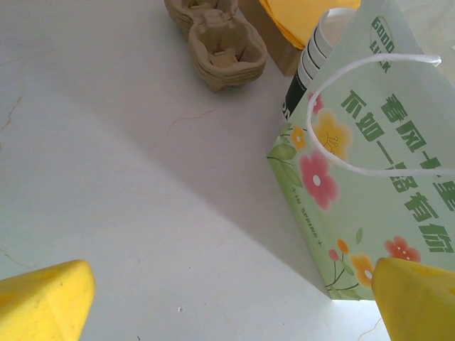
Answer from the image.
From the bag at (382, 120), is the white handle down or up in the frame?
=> up
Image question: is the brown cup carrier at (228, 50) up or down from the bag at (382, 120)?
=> up
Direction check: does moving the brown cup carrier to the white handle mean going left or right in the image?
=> right
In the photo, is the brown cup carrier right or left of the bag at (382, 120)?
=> left
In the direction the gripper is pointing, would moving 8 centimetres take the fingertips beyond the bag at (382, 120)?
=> no
